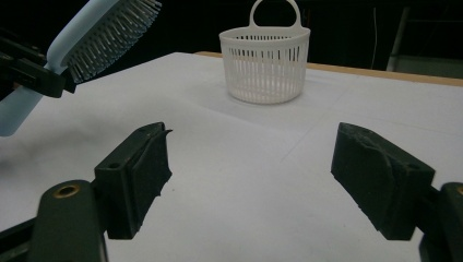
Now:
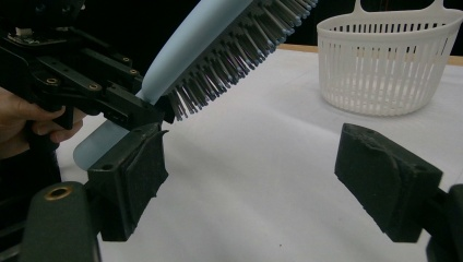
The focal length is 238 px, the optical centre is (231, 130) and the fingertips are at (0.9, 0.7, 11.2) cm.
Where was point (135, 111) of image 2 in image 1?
[42, 76]
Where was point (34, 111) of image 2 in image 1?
out of view
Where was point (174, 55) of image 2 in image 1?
[68, 33]
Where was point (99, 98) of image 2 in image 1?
[11, 65]
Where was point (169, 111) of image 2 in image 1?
[69, 79]
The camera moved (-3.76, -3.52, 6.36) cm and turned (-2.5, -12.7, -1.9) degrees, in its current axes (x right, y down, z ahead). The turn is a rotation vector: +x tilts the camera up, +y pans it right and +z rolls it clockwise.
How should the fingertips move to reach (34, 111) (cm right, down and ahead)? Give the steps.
In image 1: out of view, so can't triangulate
Estimated depth ≈ 16.0 cm
Right of the camera ≈ -13.4 cm
Down from the camera ≈ -1.3 cm
Offset = (right, down, depth) − fingertips = (-13.4, -1.3, 16.0) − (0.9, 0.7, 11.2) = (-14.3, -2.0, 4.8) cm
Is that point where the fingertips would close? no
